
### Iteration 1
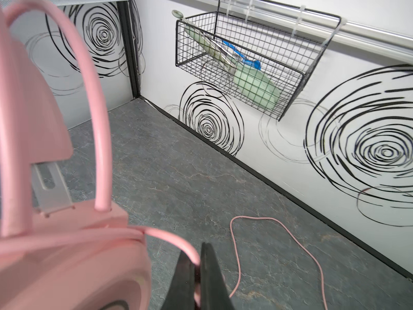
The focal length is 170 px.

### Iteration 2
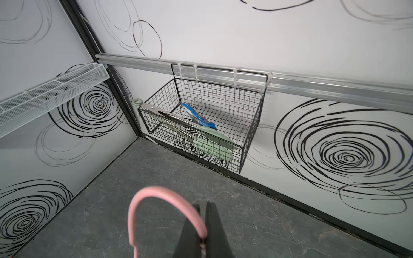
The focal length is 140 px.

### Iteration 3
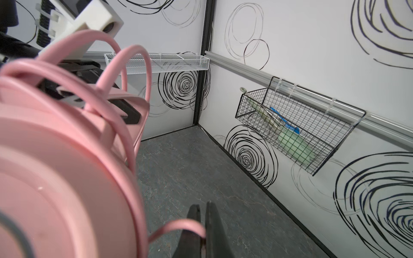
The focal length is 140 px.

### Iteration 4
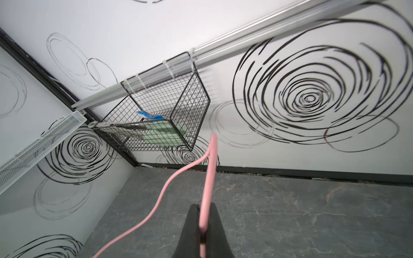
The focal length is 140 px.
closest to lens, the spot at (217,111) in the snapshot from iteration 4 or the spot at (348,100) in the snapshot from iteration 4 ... spot at (348,100) in the snapshot from iteration 4
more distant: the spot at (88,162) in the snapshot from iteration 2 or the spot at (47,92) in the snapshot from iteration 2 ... spot at (88,162) in the snapshot from iteration 2
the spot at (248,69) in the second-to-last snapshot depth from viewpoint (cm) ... 57.9
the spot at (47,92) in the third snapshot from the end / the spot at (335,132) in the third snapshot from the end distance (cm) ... 86.3
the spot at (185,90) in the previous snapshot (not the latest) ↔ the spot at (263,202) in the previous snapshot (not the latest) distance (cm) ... 66.8
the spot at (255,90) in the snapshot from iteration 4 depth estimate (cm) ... 36.3
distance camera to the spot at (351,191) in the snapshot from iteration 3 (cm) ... 44.0
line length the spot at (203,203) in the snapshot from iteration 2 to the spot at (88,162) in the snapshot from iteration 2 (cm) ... 59.1
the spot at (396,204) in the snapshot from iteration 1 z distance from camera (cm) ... 45.3
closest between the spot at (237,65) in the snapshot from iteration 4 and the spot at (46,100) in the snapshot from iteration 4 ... spot at (237,65) in the snapshot from iteration 4
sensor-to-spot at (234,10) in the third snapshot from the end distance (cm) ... 29.0
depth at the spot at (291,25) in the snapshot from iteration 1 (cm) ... 36.3
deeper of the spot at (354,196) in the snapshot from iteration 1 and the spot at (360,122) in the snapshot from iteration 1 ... spot at (354,196) in the snapshot from iteration 1
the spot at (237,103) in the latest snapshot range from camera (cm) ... 41.0
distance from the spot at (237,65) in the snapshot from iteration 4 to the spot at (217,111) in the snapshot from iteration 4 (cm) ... 14.8
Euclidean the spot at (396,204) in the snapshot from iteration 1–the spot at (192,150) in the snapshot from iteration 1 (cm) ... 57.1
